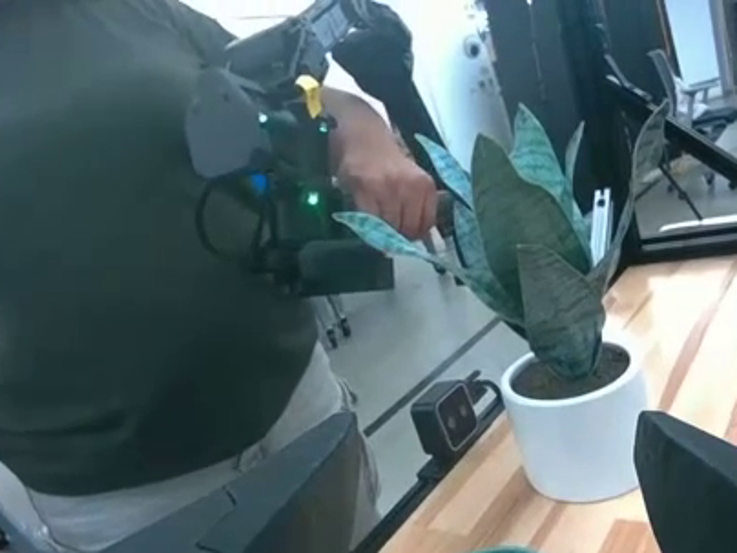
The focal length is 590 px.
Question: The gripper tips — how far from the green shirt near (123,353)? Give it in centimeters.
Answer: 40.2 cm

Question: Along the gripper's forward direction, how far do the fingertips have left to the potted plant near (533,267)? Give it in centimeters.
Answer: 21.4 cm

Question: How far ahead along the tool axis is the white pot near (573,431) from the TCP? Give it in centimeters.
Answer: 22.0 cm

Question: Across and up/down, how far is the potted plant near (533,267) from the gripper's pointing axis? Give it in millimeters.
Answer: right by 37 mm, down by 24 mm

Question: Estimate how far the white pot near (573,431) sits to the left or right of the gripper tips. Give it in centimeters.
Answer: right by 6.8 cm

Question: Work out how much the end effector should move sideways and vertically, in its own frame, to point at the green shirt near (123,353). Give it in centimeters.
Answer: left by 24.4 cm, down by 10.9 cm

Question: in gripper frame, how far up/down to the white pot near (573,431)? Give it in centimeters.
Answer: down by 12.7 cm

